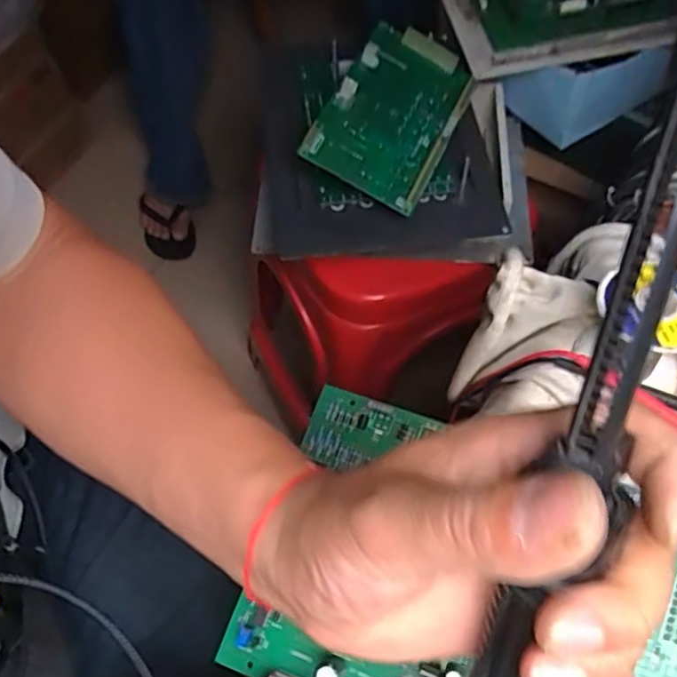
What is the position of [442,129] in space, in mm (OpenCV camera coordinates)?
(104, -203, 661)

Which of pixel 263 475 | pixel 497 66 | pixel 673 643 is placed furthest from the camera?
pixel 497 66

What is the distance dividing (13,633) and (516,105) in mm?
706

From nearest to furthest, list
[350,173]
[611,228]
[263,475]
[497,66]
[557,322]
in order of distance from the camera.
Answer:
[263,475] → [557,322] → [611,228] → [350,173] → [497,66]

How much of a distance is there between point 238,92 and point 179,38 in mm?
127

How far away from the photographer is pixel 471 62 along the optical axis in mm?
721

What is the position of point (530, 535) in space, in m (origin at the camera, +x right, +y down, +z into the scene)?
(0.041, 0.042, 0.134)

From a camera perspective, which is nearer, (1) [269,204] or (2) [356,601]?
(2) [356,601]

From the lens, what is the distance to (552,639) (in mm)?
165

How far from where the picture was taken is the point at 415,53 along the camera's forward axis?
690 millimetres

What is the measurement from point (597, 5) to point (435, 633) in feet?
2.353

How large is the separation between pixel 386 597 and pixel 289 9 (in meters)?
1.578

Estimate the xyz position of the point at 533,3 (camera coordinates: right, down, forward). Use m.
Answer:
(0.212, -0.359, 0.735)

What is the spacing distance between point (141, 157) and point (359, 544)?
4.200 feet

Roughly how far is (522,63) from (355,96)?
0.649 feet

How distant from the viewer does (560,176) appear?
0.837 metres

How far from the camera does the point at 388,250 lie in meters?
0.698

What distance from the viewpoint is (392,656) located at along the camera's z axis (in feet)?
0.709

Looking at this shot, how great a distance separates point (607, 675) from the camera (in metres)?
0.171

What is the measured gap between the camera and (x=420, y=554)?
157 millimetres

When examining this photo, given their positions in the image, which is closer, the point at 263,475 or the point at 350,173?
the point at 263,475

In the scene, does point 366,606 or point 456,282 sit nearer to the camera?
point 366,606

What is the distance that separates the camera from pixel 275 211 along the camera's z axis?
709 mm
